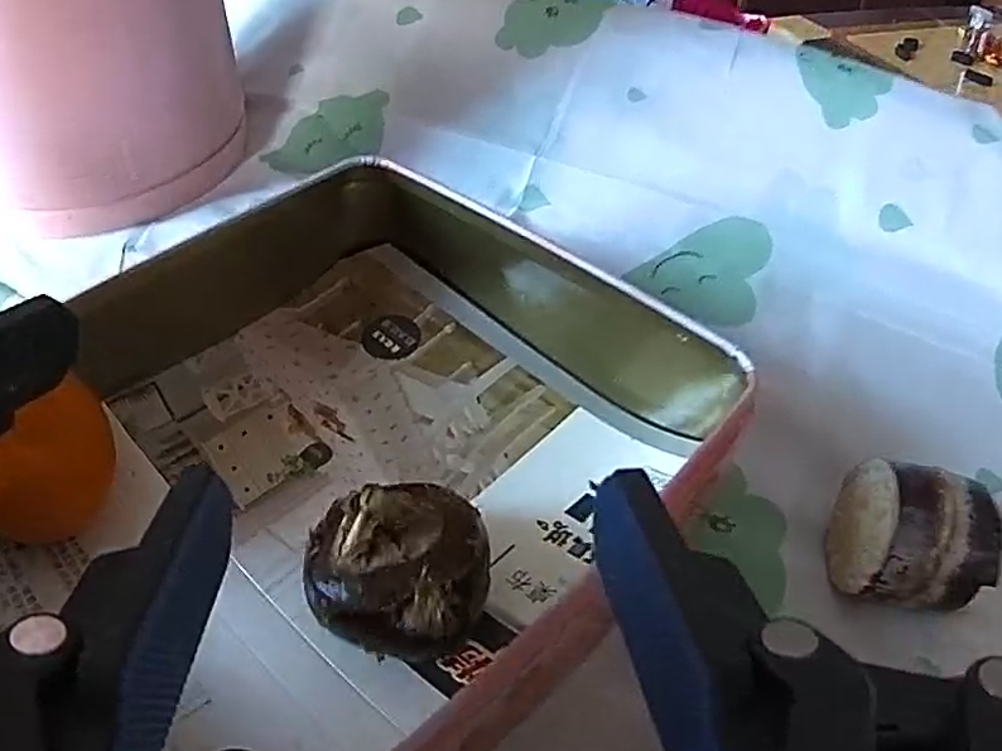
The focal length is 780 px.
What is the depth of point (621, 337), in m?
0.210
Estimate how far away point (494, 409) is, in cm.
22.9
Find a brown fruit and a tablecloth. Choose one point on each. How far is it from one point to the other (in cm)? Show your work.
Brown fruit: pixel (399, 557), depth: about 16.1 cm
Tablecloth: pixel (838, 171), depth: about 27.3 cm
Offset across the image: about 20.3 cm
Depth offset = 27.3 - 16.1 = 11.2 cm
Total distance = sqrt(offset across the image^2 + depth offset^2) = sqrt(20.3^2 + 11.2^2) = 23.2 cm
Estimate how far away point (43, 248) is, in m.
0.303
